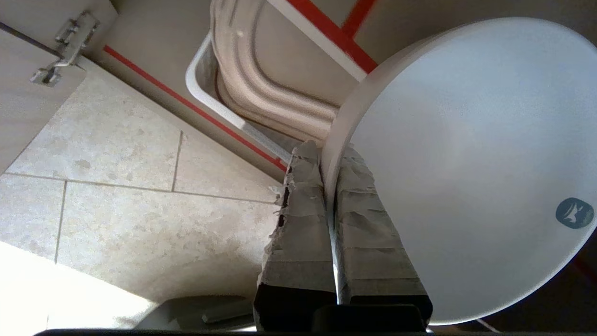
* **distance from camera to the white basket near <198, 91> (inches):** 14.2
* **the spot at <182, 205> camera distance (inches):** 25.5
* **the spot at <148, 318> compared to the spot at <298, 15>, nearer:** spot at <298, 15>
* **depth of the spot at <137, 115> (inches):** 23.5
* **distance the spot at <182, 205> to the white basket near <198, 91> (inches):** 14.0
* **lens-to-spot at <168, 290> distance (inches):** 26.0
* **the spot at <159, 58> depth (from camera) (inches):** 21.0
